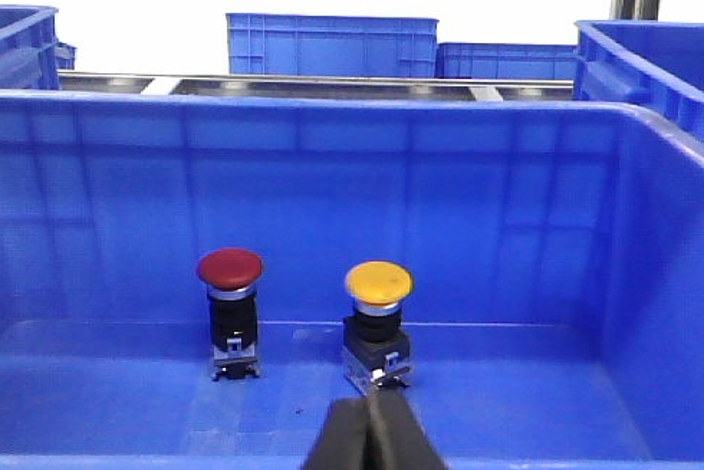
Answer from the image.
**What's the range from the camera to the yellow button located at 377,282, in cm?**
approximately 39.3 cm

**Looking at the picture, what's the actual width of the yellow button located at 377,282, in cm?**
approximately 3.8 cm

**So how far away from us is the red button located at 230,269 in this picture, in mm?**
approximately 405 mm

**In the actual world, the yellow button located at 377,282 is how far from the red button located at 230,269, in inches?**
approximately 3.4 in

